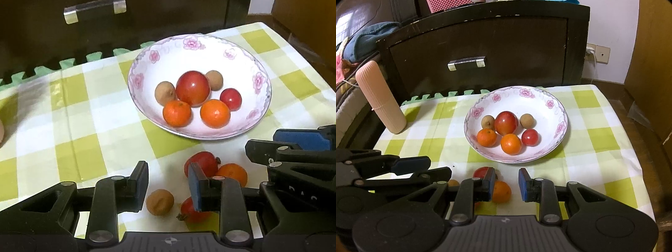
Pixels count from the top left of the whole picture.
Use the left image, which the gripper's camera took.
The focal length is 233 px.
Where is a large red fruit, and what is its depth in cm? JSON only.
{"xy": [192, 88], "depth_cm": 26.8}
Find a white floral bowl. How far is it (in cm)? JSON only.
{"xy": [137, 69], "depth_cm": 30.2}
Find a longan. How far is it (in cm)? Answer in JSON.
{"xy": [160, 202], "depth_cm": 20.6}
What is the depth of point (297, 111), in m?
0.299
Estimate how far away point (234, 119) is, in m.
0.279
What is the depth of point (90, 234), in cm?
6.2
